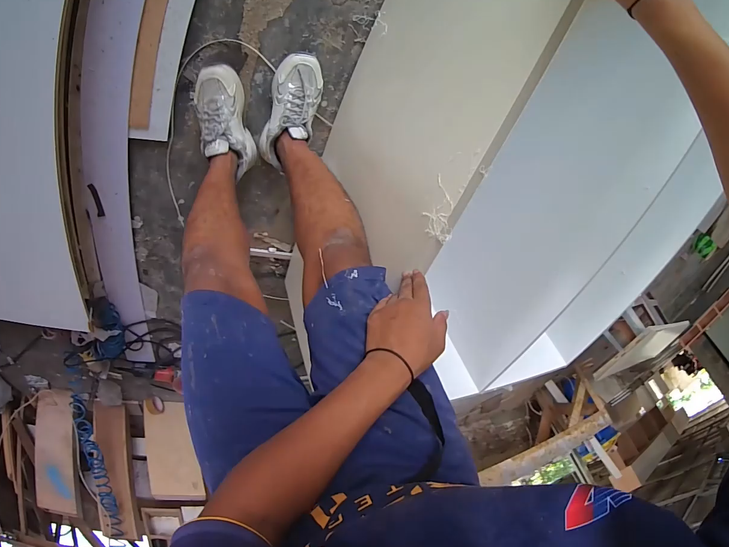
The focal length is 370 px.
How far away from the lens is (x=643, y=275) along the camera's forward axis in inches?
39.61

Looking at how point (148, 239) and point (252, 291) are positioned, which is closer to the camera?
point (252, 291)

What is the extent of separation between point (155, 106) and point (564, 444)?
344.4 cm

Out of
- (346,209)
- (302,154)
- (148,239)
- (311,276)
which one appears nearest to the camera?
(311,276)

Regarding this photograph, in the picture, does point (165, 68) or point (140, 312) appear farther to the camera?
point (140, 312)

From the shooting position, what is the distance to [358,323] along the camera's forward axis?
44.7 cm

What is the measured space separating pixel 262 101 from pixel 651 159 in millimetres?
835

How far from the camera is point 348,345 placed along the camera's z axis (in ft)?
1.459

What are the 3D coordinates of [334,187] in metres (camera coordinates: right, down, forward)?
(-0.054, -0.146, 0.628)

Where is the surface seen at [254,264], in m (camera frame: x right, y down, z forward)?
(-0.329, -0.024, 1.083)

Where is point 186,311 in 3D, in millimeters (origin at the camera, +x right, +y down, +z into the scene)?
(-214, 48, 409)

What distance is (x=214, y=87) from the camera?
2.025 feet

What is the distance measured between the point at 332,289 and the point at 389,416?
173 millimetres

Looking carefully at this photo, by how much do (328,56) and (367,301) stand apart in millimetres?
560

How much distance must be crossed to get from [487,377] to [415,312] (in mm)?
725

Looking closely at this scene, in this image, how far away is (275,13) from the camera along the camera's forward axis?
1.967ft

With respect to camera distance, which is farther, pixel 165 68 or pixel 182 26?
pixel 165 68

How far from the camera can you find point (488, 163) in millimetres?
390

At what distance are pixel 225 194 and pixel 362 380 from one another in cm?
40.8

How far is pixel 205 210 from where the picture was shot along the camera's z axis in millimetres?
538

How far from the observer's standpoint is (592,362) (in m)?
3.565

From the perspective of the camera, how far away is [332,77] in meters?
0.742

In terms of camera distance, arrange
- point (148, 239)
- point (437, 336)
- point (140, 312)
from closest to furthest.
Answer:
point (437, 336)
point (148, 239)
point (140, 312)
